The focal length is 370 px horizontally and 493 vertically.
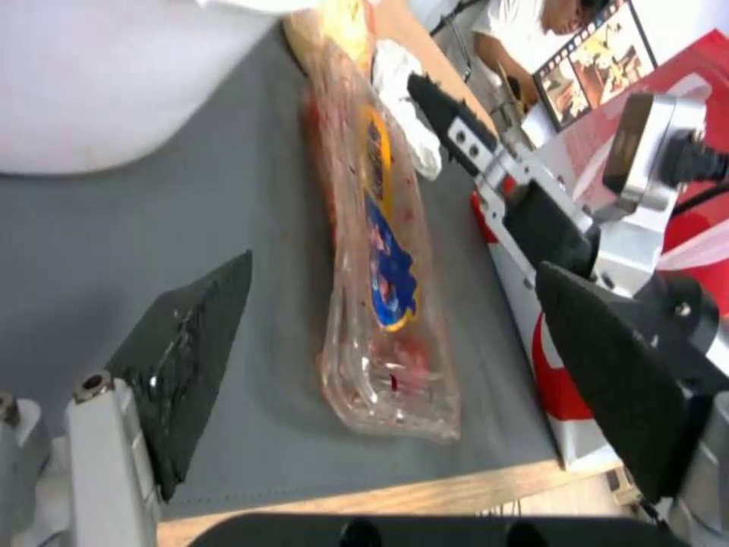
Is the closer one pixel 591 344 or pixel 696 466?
pixel 696 466

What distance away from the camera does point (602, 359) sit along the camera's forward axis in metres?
0.094

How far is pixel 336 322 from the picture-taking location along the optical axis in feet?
0.557

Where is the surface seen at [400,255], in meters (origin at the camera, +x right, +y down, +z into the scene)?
(0.023, -0.009, 0.231)

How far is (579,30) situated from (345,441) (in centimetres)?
167.0

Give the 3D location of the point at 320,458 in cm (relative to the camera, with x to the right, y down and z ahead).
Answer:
(-2.1, 6.4, 17.2)

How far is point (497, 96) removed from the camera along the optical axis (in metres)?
1.807

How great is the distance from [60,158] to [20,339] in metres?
0.046

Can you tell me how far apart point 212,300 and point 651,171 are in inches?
8.26

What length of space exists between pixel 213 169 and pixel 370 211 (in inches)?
3.38

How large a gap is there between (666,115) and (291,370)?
8.09 inches

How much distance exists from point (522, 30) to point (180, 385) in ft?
7.225

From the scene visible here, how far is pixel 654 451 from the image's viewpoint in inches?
3.08

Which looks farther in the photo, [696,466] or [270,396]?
[270,396]

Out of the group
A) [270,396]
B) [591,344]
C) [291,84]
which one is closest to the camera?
[591,344]

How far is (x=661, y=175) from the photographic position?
183mm

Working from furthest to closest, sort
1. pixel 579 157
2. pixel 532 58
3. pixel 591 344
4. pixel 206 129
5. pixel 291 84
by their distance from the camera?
pixel 532 58 > pixel 579 157 > pixel 291 84 > pixel 206 129 > pixel 591 344

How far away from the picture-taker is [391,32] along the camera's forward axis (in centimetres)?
52.2

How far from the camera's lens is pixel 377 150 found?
246mm

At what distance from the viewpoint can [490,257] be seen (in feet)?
1.655

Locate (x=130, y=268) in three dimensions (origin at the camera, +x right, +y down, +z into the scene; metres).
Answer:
(-0.090, -0.002, 0.140)

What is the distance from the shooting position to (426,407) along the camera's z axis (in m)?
0.197

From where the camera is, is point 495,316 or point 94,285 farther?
point 495,316
